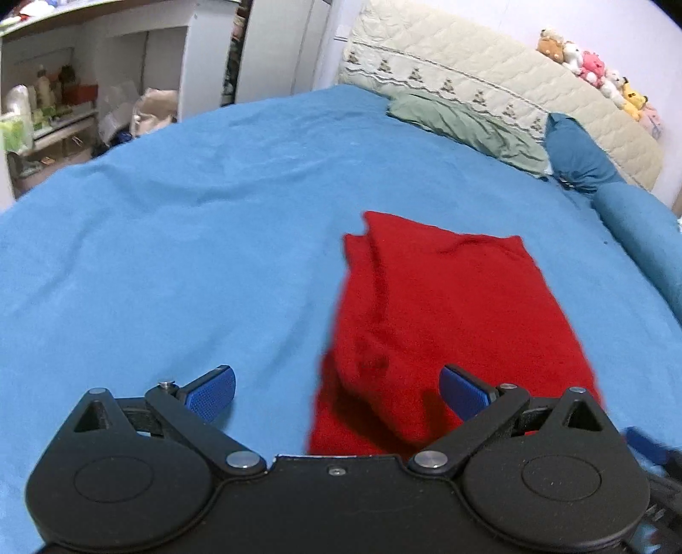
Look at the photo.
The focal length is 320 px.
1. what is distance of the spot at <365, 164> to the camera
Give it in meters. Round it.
0.49 meters
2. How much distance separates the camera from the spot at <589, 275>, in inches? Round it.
17 inches
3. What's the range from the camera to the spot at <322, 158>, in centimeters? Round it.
46 centimeters
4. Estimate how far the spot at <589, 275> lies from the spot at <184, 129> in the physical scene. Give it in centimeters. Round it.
74 centimeters
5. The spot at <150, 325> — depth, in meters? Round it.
0.18 meters
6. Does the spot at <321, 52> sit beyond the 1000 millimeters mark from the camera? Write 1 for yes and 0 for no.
1
